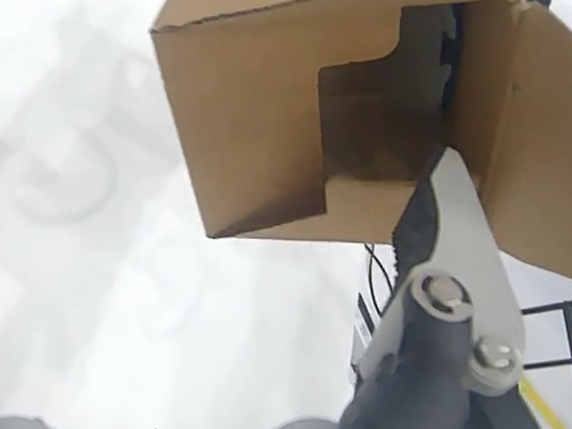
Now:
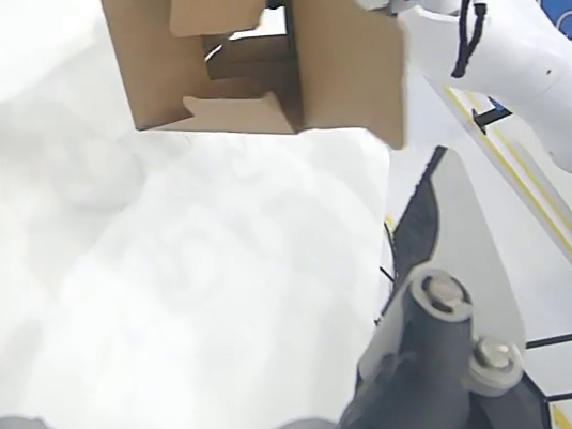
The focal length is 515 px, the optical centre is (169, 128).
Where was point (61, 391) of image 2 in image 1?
[27, 381]
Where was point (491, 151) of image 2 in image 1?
hidden
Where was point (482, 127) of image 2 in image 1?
hidden
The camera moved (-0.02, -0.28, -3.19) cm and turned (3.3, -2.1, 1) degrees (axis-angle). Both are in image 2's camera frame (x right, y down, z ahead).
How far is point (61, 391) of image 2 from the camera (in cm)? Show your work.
In image 1: (27, 381)
Lens distortion: small
Corrected for the turn = (27, 381) rotated by (-3.3, 2.1, -1) degrees = (48, 419)
Parallax in y = 419 - 391 = 28 px
Pixels from centre = 419 - 128 = 291 px
Depth = (focal length · move down - pixels from centre · move ahead) / parallax = (515 · (-0.28) - 291 · (-3.19)) / 28 = (-144.2 - (-928.29)) / 28 = 784.09 / 28 = 28.0 cm
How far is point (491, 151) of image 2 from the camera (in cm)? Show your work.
In image 1: hidden, so can't triangulate
Depth by eye ≈ 310.8 cm
